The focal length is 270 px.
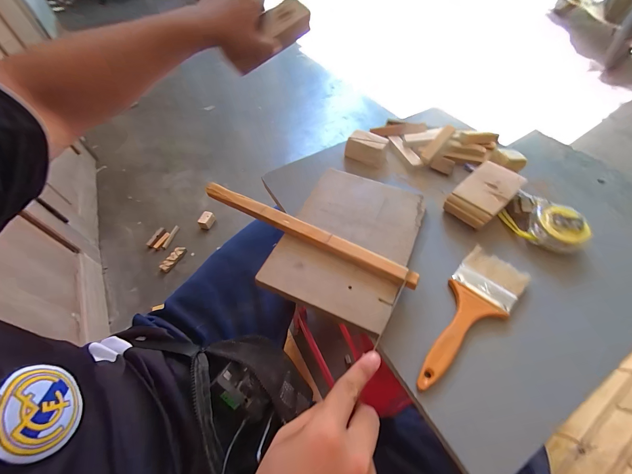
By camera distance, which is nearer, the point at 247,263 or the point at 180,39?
the point at 180,39

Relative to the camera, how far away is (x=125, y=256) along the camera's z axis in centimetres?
101.9

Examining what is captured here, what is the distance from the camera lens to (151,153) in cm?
139.7

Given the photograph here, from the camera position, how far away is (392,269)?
309 mm

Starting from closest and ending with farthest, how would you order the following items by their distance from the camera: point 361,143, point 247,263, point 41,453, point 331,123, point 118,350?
point 41,453 < point 118,350 < point 361,143 < point 247,263 < point 331,123

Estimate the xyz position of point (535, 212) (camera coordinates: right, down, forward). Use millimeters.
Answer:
(293, -33, 359)

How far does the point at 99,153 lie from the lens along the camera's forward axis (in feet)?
4.552

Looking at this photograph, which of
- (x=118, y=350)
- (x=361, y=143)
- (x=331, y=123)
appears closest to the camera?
(x=118, y=350)

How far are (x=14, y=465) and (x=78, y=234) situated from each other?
1014mm

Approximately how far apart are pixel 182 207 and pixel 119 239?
0.264 meters

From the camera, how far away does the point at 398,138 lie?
0.492m

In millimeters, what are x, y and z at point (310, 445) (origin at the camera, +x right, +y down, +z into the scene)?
(-3, 133, 172)

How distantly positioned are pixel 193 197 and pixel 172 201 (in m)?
0.110

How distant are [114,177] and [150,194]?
335 mm

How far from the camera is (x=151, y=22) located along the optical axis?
347mm

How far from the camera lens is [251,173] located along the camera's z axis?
125.7 cm

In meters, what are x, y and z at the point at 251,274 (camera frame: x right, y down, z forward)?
(-0.115, 0.068, 0.487)

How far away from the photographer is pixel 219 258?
0.534m

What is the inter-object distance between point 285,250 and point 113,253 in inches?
39.72

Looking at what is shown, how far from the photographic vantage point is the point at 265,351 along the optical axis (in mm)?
412

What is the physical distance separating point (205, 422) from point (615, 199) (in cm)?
151.3

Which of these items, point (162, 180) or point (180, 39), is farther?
point (162, 180)

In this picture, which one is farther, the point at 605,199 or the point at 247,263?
the point at 605,199
